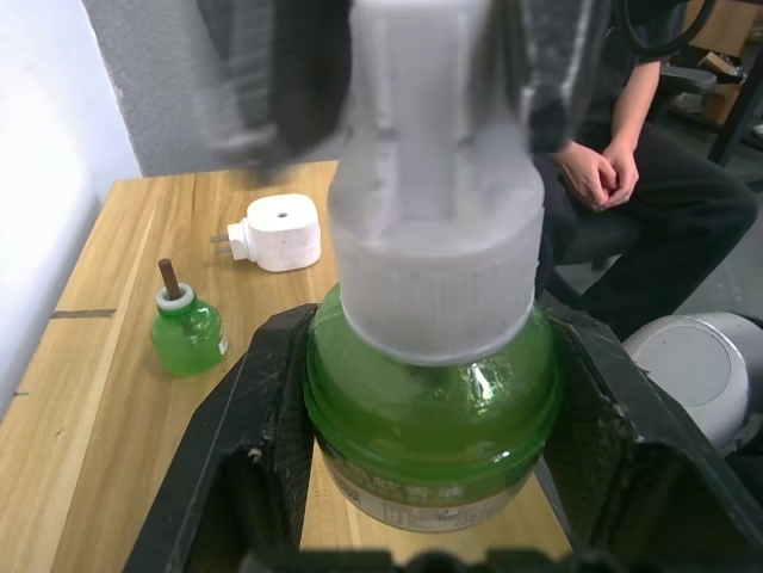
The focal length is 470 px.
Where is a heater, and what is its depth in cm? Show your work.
Location: (278, 233)
Endpoints: (227, 232), (320, 232)
Size in pixels = 320 - 227 = 93 px
Real size ~ 7.5 cm
Distance = focal length * real size / size in pixels = 470 * 7.5 / 93 = 37.9 cm
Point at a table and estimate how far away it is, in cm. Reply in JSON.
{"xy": [109, 369], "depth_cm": 30.3}
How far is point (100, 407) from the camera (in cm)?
27.8
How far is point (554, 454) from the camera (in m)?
0.08
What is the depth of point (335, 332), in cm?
6.8
